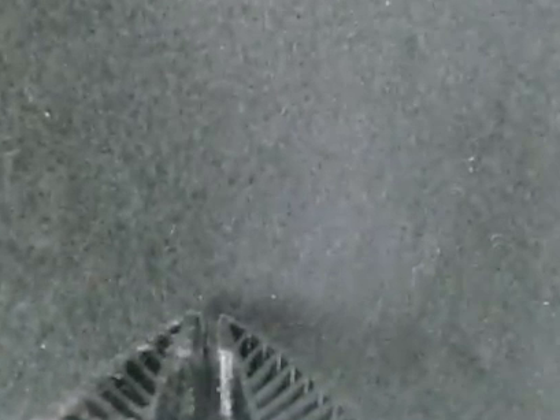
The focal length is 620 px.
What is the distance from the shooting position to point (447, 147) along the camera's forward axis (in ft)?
0.53

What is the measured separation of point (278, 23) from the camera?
0.15m

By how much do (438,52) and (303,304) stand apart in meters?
0.07

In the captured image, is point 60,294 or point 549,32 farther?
point 549,32

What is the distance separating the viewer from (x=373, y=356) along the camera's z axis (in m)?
0.15

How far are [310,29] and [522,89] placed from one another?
0.06 metres

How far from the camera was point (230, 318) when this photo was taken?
0.445 feet

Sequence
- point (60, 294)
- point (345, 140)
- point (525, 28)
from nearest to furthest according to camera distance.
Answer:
1. point (60, 294)
2. point (345, 140)
3. point (525, 28)

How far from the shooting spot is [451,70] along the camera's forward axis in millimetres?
162

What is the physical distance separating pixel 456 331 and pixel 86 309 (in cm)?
9.1

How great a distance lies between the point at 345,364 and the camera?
14.7 centimetres

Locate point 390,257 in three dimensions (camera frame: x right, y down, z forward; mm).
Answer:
(27, 12, 153)

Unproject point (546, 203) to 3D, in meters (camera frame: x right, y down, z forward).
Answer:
(0.071, -0.002, 0.170)

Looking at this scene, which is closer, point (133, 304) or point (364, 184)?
point (133, 304)

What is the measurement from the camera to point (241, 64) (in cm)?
14.2

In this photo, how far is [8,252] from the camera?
0.12 meters

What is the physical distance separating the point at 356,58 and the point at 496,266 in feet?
0.21

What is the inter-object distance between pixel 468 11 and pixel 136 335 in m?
0.12

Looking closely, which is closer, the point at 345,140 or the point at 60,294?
the point at 60,294

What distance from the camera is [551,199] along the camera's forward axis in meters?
0.17

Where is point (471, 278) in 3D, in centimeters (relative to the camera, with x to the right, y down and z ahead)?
(4.9, 1.8, 16.1)

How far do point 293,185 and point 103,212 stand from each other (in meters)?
0.04

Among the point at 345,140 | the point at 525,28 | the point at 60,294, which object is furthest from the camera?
the point at 525,28
